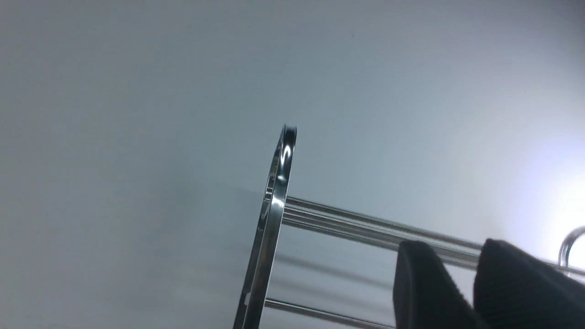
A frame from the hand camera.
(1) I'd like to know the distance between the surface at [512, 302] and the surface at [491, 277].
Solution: 11 millimetres
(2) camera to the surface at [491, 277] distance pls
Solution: 108 millimetres
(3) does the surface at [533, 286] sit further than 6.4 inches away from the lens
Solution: No
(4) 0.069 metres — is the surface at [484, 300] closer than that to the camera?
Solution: No
